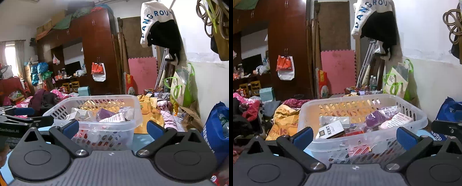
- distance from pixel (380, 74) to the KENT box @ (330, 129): 141cm
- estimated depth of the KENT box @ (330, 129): 28cm
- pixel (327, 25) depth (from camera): 250cm
